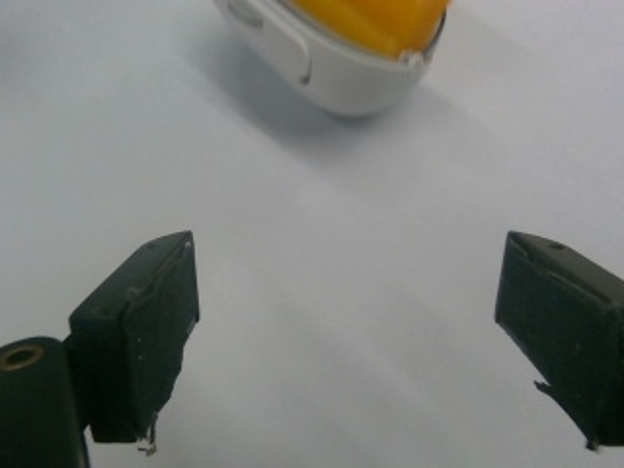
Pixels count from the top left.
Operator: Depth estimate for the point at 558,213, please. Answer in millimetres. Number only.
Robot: 212
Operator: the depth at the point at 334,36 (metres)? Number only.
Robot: 0.187
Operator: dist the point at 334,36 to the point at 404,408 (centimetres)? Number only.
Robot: 16.2
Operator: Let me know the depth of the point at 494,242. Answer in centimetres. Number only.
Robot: 20.5
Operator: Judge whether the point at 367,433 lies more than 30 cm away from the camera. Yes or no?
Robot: No.
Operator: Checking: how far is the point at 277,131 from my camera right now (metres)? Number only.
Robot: 0.234
